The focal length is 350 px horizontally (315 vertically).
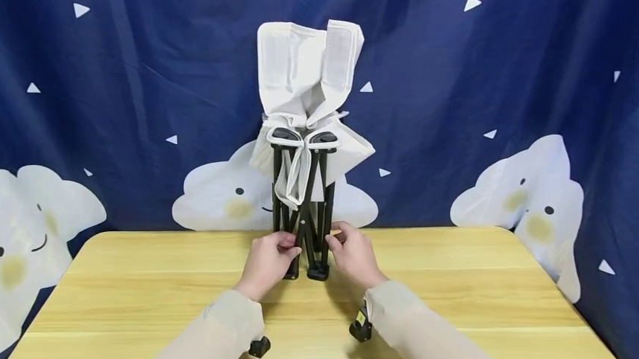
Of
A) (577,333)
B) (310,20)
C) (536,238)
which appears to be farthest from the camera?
(536,238)

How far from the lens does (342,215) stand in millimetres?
822

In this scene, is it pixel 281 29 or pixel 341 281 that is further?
pixel 341 281

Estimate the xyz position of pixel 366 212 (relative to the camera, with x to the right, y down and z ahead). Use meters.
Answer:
(0.107, 0.084, 0.826)

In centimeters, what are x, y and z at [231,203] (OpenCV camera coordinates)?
(-19.7, 5.9, 76.2)

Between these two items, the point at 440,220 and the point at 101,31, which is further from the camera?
the point at 440,220

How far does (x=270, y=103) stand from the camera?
55.9 centimetres

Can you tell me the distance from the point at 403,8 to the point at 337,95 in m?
0.20

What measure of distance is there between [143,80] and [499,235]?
0.85m

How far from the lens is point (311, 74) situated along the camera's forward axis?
1.842ft

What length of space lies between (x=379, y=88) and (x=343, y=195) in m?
0.27

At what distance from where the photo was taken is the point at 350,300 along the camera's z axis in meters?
0.66

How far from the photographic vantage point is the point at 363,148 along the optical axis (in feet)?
1.87

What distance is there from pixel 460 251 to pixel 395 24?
540 millimetres

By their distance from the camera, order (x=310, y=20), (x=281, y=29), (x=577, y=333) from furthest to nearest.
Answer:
(x=577, y=333) → (x=310, y=20) → (x=281, y=29)

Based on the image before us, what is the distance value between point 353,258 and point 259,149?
25.9cm

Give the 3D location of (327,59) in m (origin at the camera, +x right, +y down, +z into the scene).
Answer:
(0.011, -0.208, 0.542)

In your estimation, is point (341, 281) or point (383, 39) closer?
point (383, 39)

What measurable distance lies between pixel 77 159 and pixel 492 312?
875 mm

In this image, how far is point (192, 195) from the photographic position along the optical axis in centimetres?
74.2

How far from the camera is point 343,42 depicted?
51.4 centimetres

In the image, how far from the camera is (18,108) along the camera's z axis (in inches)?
23.62

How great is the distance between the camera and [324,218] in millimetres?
685
